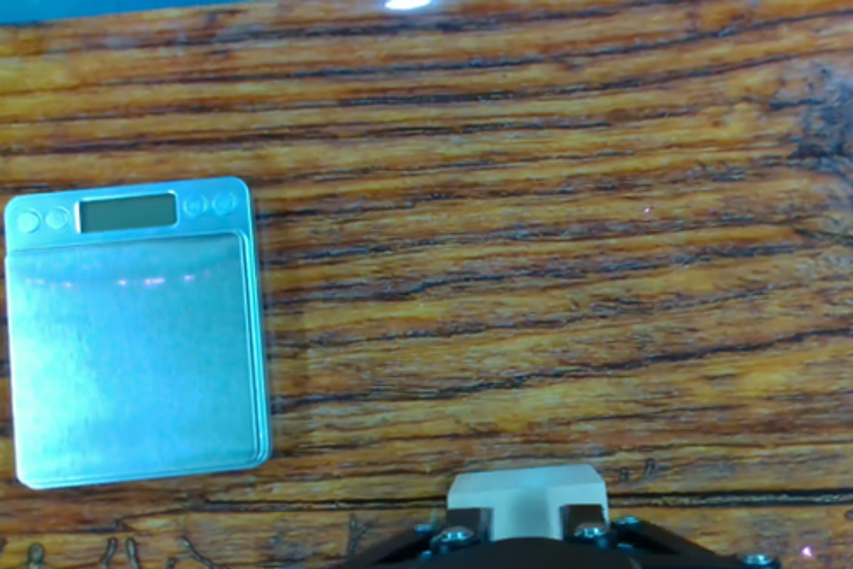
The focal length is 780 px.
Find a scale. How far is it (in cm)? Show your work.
Position in the image: (136, 354)
Edges: (122, 186), (145, 478)
Size in pixels = √((145 − 122)² + (478 − 186)²) = 293 px
Real size ≈ 12.6 cm
Depth = focal length × real size ÷ size in pixels = 780 × 12.6 ÷ 293 = 33.5 cm
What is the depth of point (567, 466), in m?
0.346
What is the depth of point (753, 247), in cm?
35.5
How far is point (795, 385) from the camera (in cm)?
35.1
